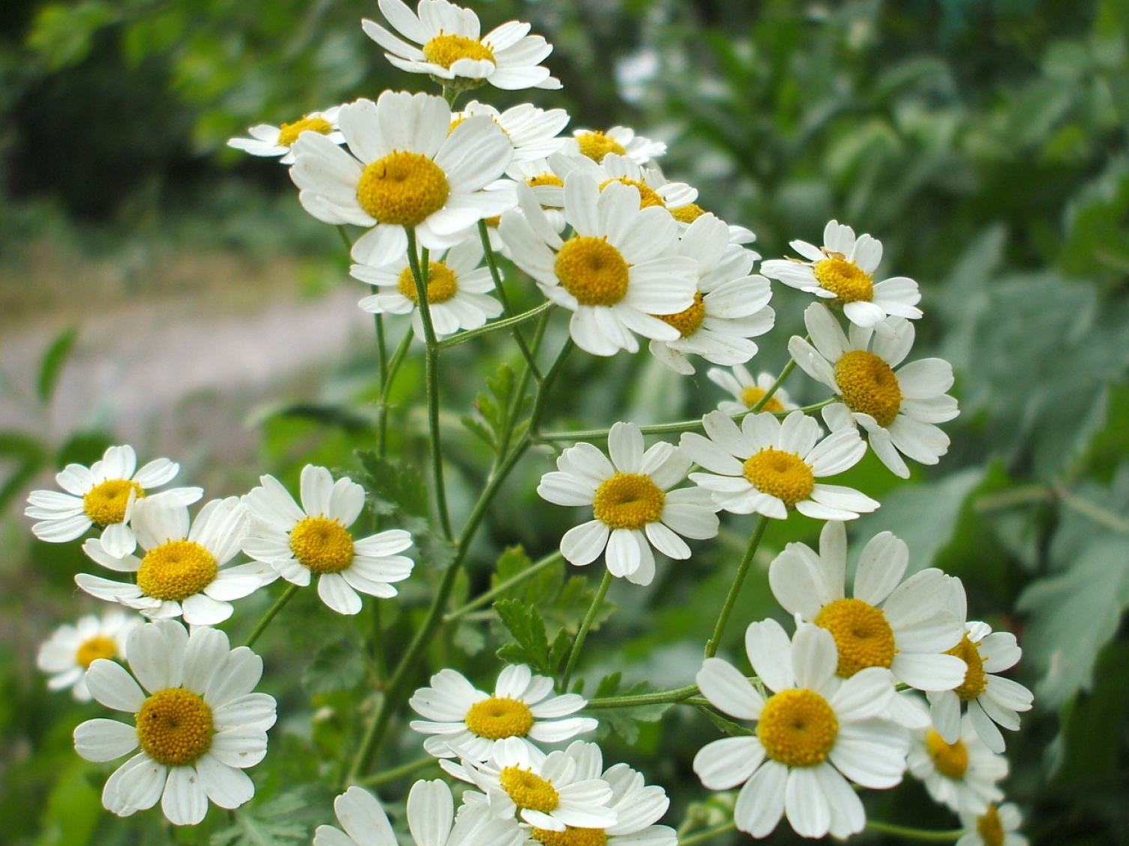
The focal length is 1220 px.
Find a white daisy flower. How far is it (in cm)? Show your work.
Position in the image: (405, 173)
Opposite edges: (291, 178), (503, 170)
Apparent size = sqrt((503 - 291)^2 + (178 - 170)^2) = 212 px
Actual size ≈ 2.1 cm
Depth = focal length * actual size / apparent size = 1220 * 2.1 / 212 = 12.1 cm
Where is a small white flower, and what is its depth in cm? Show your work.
Position in the image: (800, 735)
Opposite edges: (751, 626), (846, 835)
Apparent size = sqrt((846 - 751)^2 + (835 - 626)^2) = 230 px
Actual size ≈ 2.1 cm
Depth = focal length * actual size / apparent size = 1220 * 2.1 / 230 = 11.1 cm
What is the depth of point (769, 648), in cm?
11.5
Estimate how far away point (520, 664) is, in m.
0.131
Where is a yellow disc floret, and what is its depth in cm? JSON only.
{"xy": [797, 728], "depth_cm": 11.2}
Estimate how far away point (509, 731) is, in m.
0.123
